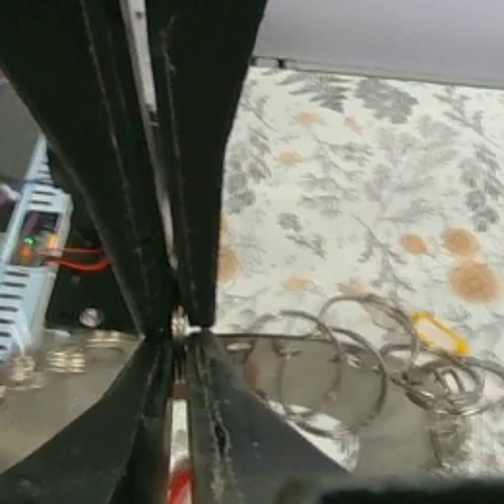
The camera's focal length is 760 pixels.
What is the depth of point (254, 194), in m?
0.636
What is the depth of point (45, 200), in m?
0.628
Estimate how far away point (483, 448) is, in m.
0.496
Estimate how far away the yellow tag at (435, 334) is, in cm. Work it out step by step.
True size: about 4.7 cm
Edge pixels: (411, 317), (466, 356)
Size in the image = sqrt((466 - 411)^2 + (356 - 317)^2) = 67 px
Depth = focal length * true size / size in the image = 760 * 4.7 / 67 = 53.3 cm
